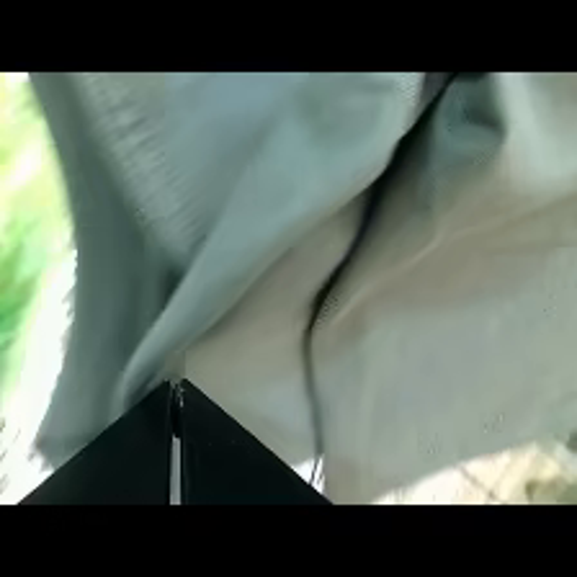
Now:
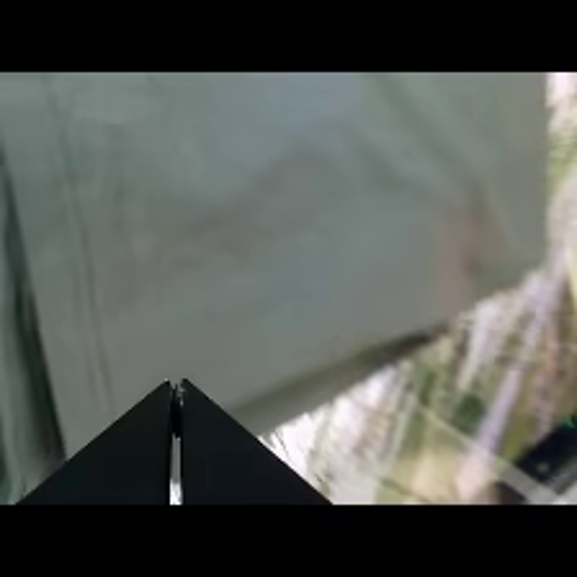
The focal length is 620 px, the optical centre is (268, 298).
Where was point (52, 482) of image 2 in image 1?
on the gripper
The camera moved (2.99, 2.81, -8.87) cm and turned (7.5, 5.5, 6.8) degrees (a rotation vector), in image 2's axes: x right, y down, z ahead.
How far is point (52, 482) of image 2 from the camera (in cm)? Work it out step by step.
Match in image 1: it moves with the camera, so can't triangulate
Estimated depth ≈ 10.4 cm
